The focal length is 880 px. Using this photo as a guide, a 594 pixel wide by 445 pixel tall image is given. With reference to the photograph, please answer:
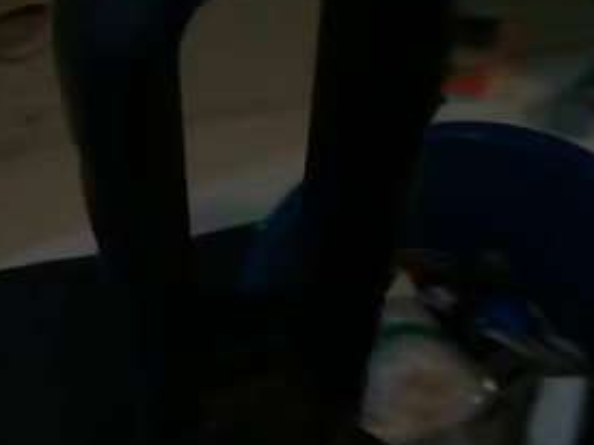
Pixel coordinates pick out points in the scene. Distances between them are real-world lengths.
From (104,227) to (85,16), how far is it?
0.018 metres

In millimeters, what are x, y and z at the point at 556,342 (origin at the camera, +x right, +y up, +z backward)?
(178, -85, -637)

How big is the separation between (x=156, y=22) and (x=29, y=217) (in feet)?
3.029

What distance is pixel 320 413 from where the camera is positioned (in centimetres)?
7.9

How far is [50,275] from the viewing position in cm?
89.4

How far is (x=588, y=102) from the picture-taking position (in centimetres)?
93.0

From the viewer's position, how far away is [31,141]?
0.986 meters

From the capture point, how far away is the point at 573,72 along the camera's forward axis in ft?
3.124

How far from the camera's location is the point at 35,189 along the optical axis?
0.951 metres

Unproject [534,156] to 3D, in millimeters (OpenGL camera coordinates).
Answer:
(150, 40, -598)

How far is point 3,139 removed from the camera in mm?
993

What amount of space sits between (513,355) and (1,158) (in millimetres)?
629

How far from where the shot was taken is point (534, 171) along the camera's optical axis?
1.993 ft

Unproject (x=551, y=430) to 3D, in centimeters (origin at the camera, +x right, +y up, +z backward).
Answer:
(16.1, -13.5, -57.9)

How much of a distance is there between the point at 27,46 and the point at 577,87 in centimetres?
62.2

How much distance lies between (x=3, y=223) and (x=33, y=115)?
5.74 inches

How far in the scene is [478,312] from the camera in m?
0.637
